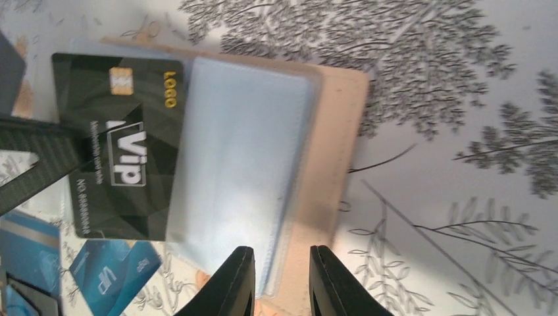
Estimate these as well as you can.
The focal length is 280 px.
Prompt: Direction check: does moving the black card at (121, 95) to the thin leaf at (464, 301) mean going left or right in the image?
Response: Right.

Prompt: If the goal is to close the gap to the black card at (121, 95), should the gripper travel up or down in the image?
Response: Up.

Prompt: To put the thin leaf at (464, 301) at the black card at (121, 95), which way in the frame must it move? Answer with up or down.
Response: Up.

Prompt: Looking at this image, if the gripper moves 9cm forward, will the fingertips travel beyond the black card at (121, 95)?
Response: Yes.

